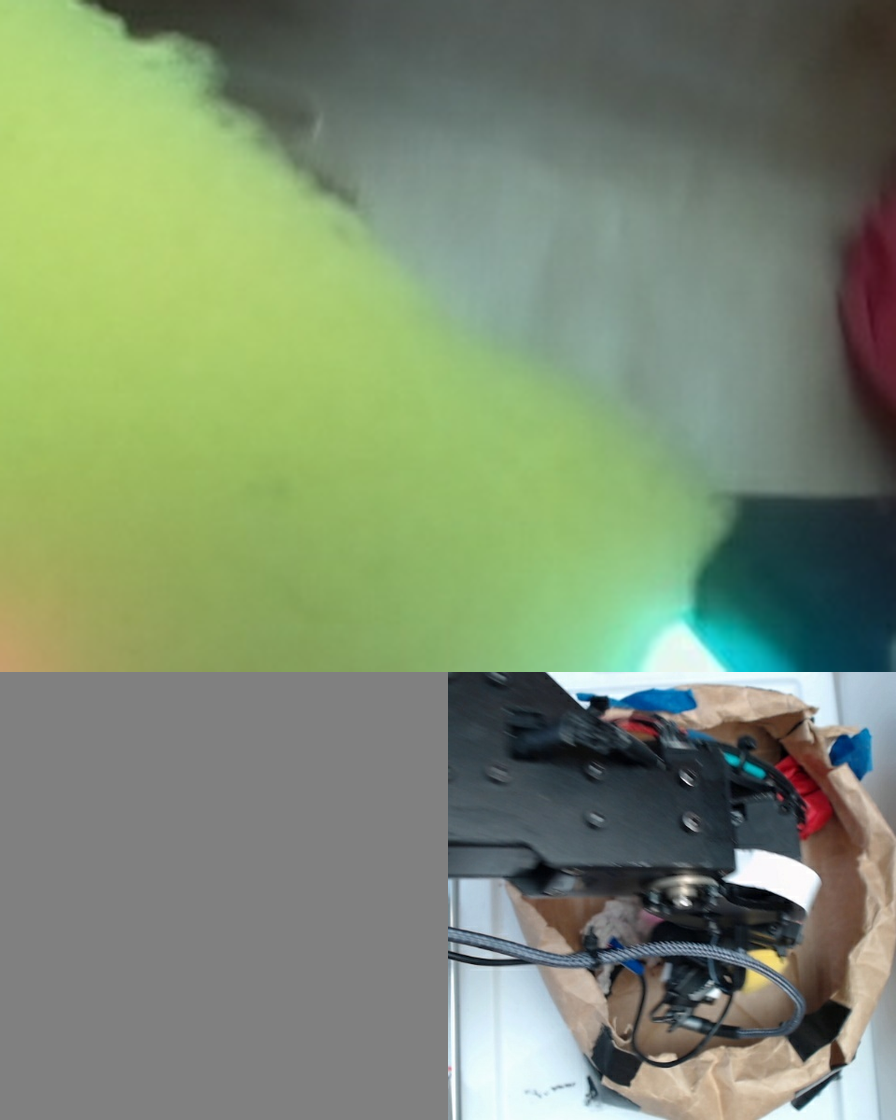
* **sensor-to-spot at 199,33 distance:** 17 cm
* **the spot at 324,142 camera range:** 17 cm
* **dist the spot at 842,446 to the spot at 519,187:** 6 cm
* **camera-to-spot at 638,372 distance:** 17 cm
* **distance between the spot at 638,372 and the spot at 743,209:** 3 cm
* **Euclidean the spot at 199,33–the spot at 324,142:** 3 cm
* **distance camera to the spot at 519,187:** 17 cm
